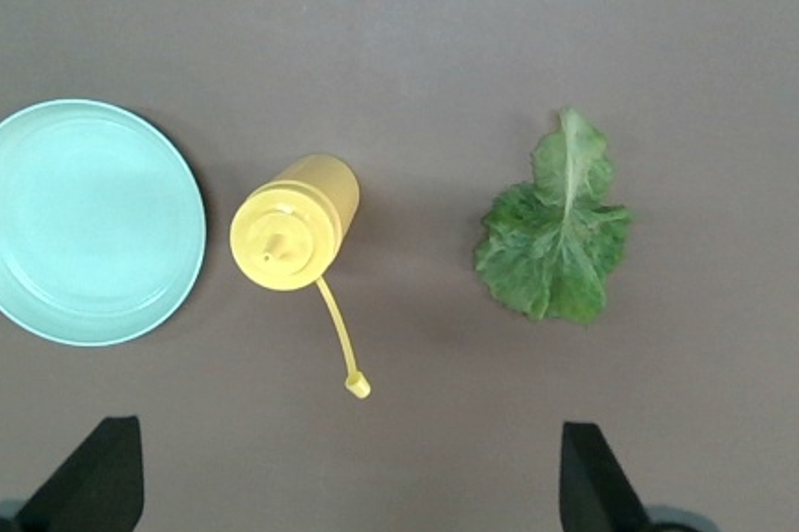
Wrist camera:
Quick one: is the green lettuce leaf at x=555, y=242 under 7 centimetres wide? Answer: no
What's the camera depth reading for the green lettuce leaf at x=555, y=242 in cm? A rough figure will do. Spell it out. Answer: fifty-six centimetres
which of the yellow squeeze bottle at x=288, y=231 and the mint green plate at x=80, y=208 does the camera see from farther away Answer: the mint green plate
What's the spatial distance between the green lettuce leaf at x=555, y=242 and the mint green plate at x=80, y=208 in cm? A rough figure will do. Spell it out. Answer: thirty-eight centimetres
